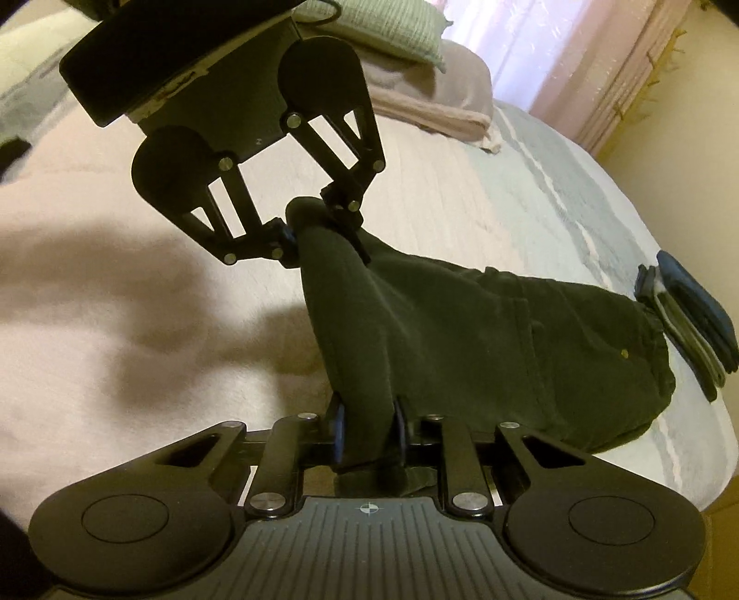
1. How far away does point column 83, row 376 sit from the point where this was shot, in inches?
9.6 inches.
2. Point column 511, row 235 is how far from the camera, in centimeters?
60.1 centimeters.
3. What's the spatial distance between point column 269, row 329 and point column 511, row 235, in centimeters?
49.4 centimeters.
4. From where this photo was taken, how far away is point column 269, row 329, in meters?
0.334 meters.
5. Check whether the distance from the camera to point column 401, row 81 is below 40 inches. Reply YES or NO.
YES.
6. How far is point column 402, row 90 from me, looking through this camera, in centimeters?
66.9 centimeters.
